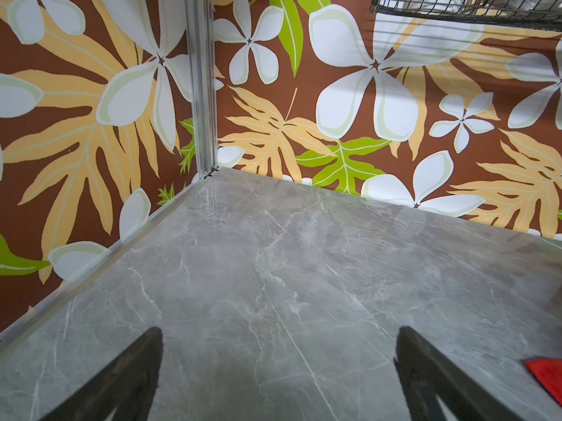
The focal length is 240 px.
Q1. Which one is deeper in the image, the surface at (406, 388) or the surface at (367, 124)? Reply in plain English.
A1. Looking at the surface at (367, 124) and the surface at (406, 388), the one further back is the surface at (367, 124).

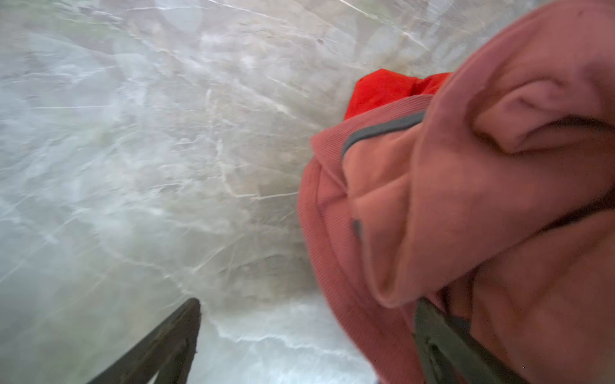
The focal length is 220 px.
Q2. Which one is deeper in the image, the surface at (176, 134) or the surface at (354, 312)? Reply in plain English.
A2. Looking at the surface at (354, 312) and the surface at (176, 134), the one further back is the surface at (176, 134).

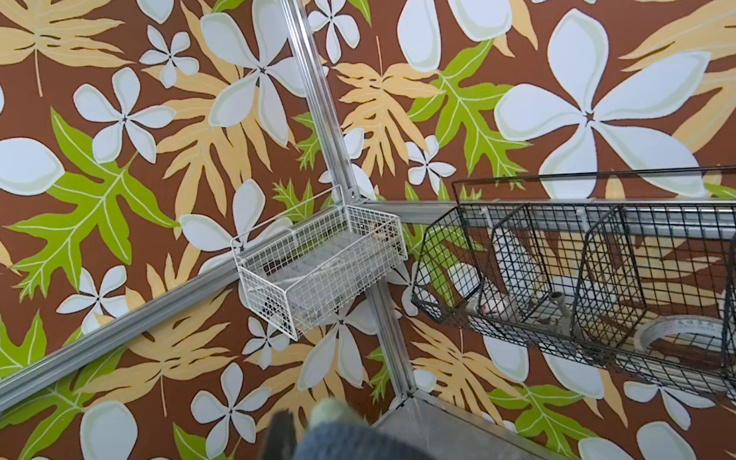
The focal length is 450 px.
Q3. Which one is deeper in the image, the surface at (185, 455) or the surface at (78, 198)? Reply in plain English.
A3. Looking at the surface at (78, 198) and the surface at (185, 455), the one further back is the surface at (185, 455).

